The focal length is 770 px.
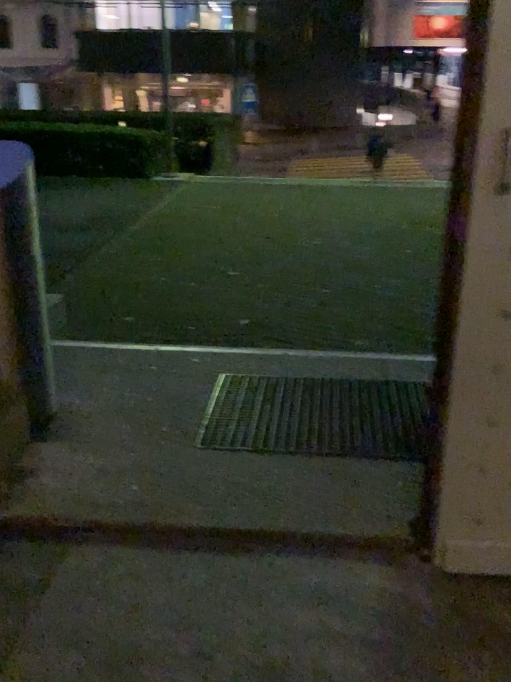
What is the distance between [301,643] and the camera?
1875 millimetres

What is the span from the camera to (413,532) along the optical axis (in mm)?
2243

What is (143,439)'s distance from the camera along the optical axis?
286cm

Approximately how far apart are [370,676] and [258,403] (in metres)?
1.50

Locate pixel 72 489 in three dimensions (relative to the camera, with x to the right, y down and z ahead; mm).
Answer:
(-595, 482, 2494)

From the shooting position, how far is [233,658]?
183 centimetres

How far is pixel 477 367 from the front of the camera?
1928mm

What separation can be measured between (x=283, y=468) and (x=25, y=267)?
1142mm

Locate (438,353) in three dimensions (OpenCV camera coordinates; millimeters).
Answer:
(489, 33, 2044)

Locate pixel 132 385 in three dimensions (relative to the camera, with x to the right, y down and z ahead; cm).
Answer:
(-53, 19, 335)

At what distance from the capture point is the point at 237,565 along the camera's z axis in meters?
2.15

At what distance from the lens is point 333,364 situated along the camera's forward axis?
359cm

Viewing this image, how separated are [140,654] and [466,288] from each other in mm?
1184

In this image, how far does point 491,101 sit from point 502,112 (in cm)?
3

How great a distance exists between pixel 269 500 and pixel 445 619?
688 millimetres

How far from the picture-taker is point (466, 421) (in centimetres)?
199

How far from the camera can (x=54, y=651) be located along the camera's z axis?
72.6 inches

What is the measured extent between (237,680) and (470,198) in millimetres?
1249
